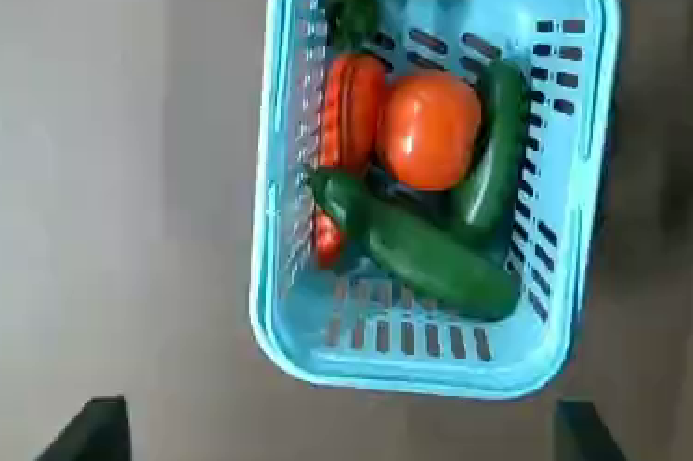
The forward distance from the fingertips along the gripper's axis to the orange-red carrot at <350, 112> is 377 mm.
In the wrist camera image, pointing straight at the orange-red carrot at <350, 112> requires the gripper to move up.
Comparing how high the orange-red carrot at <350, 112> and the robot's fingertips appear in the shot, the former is higher.
